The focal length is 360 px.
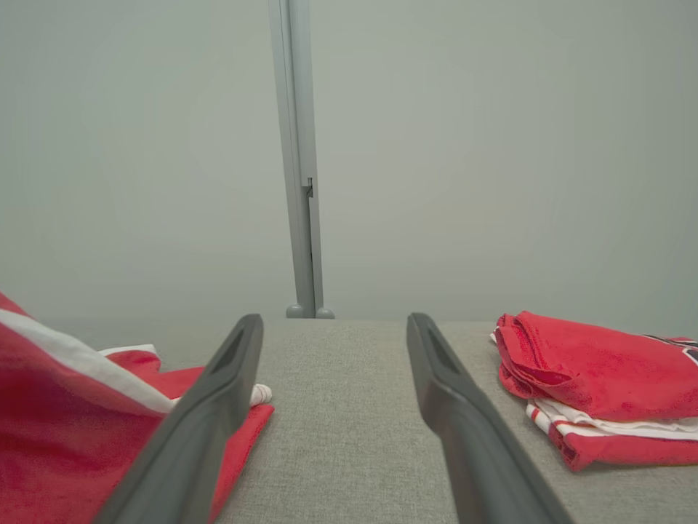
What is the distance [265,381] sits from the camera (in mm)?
304

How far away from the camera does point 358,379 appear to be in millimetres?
308

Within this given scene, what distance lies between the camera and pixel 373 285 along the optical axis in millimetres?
727

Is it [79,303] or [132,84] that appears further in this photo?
[79,303]

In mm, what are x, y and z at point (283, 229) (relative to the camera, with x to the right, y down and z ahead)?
(-133, -64, 721)

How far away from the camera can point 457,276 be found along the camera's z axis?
2.308 ft

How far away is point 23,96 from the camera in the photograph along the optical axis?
665 mm

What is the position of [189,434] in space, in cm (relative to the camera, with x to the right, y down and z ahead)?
(-3.0, 3.2, 6.4)

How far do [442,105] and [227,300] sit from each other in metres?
0.567

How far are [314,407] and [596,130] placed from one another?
2.060ft

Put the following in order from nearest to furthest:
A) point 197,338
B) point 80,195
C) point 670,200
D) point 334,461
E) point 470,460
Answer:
point 470,460
point 334,461
point 197,338
point 670,200
point 80,195

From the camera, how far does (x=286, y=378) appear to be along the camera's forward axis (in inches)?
12.17

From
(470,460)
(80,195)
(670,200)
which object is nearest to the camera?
(470,460)

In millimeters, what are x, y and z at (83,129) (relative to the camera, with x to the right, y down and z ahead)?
(-516, -259, 680)

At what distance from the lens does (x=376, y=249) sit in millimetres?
701

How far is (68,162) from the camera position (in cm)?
70.2

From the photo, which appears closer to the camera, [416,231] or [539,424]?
[539,424]

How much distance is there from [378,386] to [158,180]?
0.631 meters

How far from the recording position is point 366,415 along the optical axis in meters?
0.264

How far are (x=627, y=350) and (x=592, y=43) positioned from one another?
19.75 inches

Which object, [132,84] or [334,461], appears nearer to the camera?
[334,461]

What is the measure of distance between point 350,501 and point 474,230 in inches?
22.11

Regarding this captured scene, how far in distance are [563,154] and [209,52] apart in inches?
24.50
